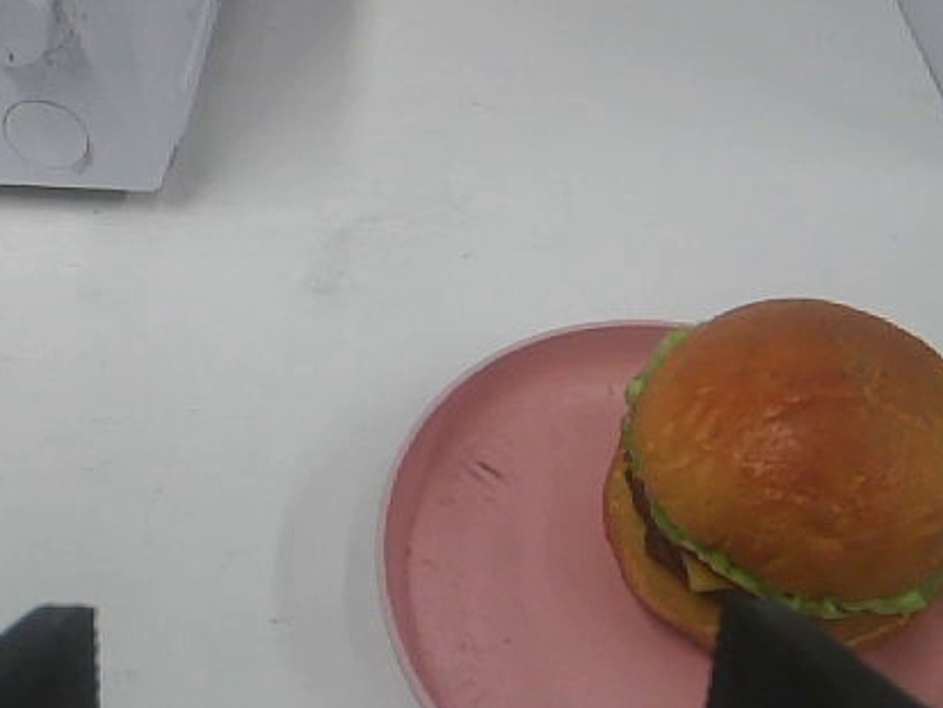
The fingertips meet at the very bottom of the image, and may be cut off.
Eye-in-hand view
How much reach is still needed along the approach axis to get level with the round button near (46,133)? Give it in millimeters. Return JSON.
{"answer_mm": 405}
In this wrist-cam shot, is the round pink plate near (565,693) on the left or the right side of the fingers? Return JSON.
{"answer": "right"}
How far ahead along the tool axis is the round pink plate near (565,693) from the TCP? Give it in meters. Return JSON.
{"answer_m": 0.212}
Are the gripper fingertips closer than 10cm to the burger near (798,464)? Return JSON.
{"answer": false}
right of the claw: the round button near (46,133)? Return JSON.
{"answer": false}
